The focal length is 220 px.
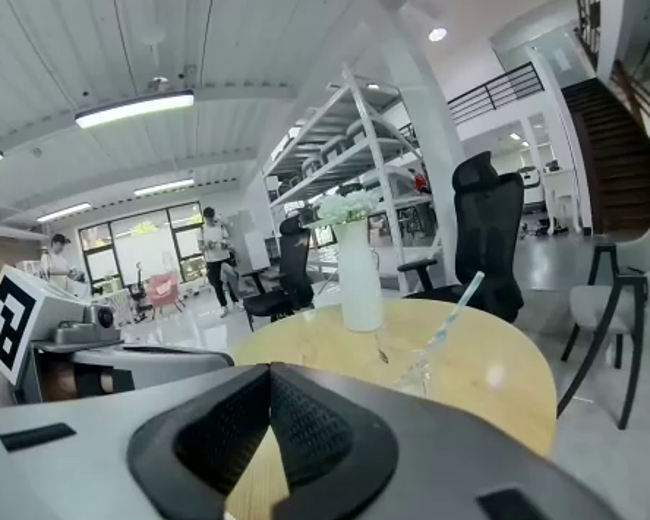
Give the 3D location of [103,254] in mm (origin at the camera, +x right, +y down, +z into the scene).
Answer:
(-4931, -115, 3399)

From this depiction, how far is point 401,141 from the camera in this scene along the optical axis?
4.958ft

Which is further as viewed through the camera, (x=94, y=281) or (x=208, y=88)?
(x=94, y=281)

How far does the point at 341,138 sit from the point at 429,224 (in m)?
3.945

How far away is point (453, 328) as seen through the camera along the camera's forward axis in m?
0.430

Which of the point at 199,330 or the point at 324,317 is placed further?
the point at 199,330

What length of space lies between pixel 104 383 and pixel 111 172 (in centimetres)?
470.5

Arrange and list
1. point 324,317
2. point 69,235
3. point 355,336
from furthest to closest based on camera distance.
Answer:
point 69,235 → point 324,317 → point 355,336

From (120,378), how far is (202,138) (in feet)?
13.219

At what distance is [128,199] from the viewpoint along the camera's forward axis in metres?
3.511

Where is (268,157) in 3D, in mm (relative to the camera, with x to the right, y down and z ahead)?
(-1027, -2005, 3942)

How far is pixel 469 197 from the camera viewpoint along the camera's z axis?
115.9 centimetres

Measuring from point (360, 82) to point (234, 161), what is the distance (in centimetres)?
330.5

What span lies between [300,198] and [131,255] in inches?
165.03

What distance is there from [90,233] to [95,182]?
1.620m

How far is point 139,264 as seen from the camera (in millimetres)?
3844

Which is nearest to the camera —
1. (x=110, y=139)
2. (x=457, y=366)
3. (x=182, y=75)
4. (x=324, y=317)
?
(x=457, y=366)

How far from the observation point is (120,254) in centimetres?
360.5

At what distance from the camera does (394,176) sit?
1474 millimetres

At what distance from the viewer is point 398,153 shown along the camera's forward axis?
176.7cm

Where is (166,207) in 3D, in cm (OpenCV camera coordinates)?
(-349.7, -120.9, 401.8)

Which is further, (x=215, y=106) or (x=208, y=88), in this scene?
(x=215, y=106)

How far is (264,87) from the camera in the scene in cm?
228.1
